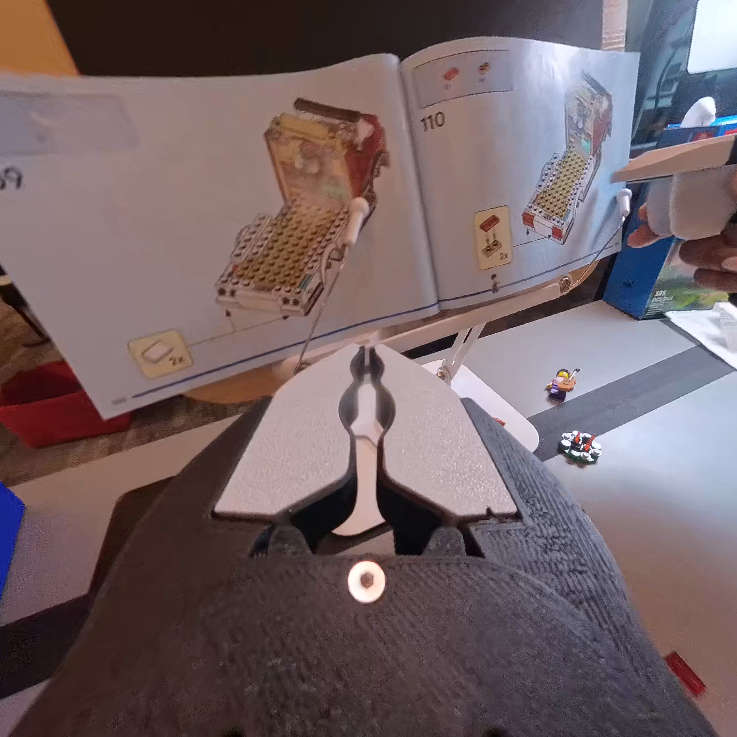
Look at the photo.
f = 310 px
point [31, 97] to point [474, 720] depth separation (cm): 6
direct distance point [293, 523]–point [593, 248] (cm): 27
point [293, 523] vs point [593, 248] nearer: point [293, 523]
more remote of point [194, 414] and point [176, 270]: point [194, 414]
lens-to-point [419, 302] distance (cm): 18
